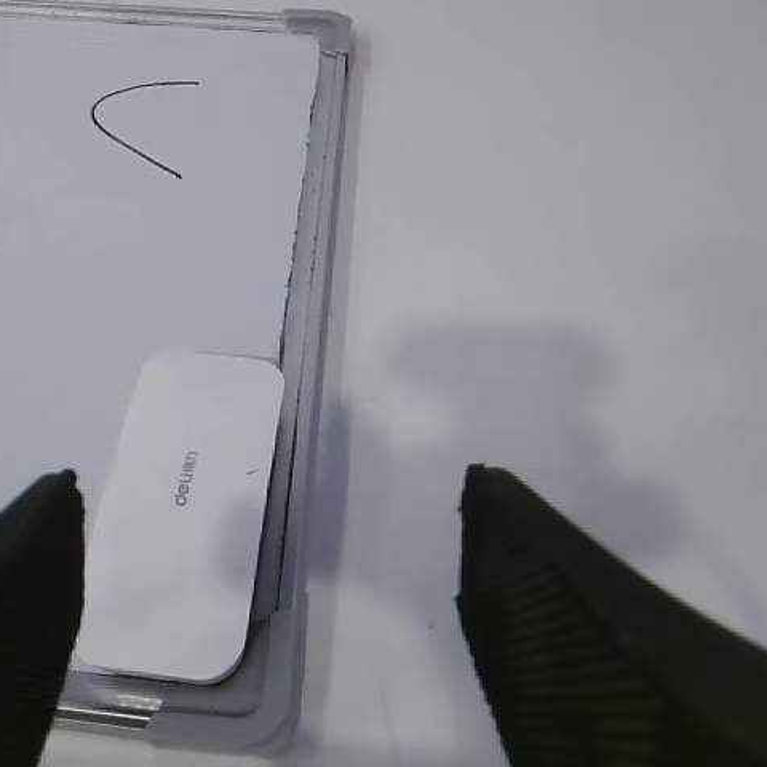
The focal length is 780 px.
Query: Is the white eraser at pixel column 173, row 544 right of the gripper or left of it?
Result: Left
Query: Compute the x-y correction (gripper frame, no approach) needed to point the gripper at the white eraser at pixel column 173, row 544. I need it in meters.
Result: 0.031 m to the left, then 0.103 m down
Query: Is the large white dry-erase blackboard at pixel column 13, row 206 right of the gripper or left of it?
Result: Left
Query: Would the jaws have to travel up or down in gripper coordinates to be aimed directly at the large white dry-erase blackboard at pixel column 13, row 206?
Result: Down
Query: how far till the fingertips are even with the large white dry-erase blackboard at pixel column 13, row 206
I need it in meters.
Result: 0.332 m
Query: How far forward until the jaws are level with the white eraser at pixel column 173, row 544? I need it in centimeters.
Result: 12.6 cm
